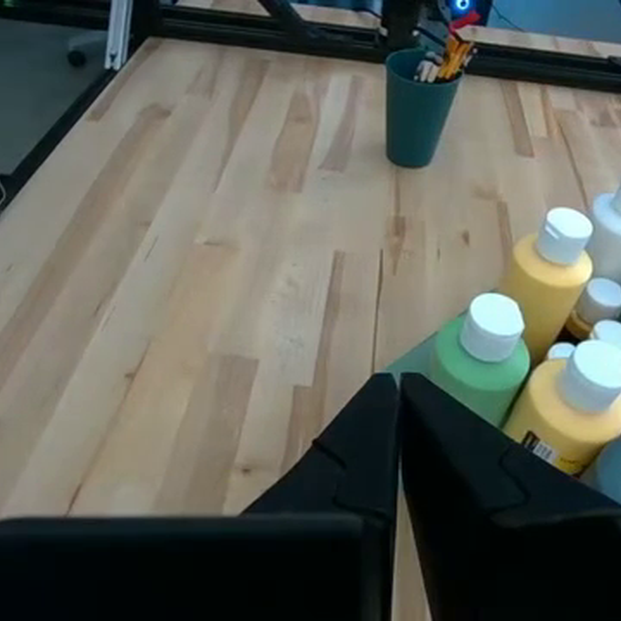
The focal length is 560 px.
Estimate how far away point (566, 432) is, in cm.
26.0
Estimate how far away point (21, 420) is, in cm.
38.5
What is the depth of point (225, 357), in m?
0.436
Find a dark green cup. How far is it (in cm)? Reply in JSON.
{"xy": [418, 100], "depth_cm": 56.1}
